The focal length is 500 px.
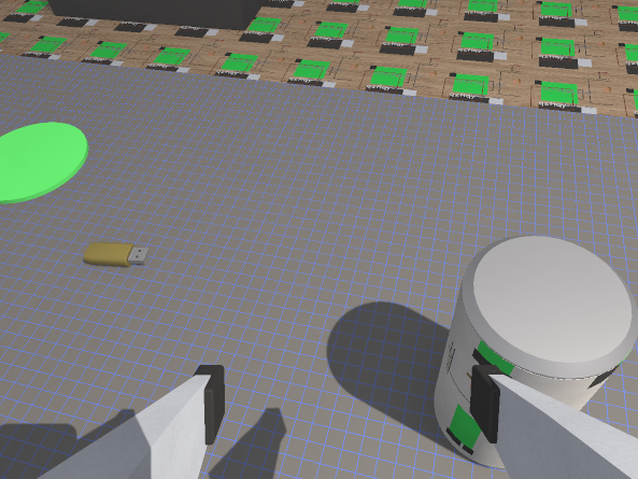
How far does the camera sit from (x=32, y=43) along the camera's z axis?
6.636 feet

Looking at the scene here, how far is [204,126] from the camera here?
476 millimetres

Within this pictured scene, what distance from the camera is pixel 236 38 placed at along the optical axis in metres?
1.934

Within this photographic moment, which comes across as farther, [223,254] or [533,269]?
[223,254]

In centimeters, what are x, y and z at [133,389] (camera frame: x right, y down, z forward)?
(-11.4, 9.3, 31.4)

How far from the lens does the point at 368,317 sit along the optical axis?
0.333 m

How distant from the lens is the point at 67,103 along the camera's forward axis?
51.6 cm

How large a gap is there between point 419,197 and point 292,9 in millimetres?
1894

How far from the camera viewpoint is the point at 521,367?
181 millimetres

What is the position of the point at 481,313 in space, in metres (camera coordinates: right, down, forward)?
(0.062, 0.028, 0.191)

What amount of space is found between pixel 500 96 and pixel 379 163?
1331 millimetres

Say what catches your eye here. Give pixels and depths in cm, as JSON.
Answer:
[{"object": "coaster", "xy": [32, 161], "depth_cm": 45.5}, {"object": "plug", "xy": [115, 254], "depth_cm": 37.1}, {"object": "can", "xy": [533, 329], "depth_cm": 18.5}]

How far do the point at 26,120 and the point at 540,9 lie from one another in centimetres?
196.3

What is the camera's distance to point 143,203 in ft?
1.366

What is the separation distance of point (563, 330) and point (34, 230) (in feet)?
1.278

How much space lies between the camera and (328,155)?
43.7cm

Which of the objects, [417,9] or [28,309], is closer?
[28,309]

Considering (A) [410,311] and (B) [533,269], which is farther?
(A) [410,311]
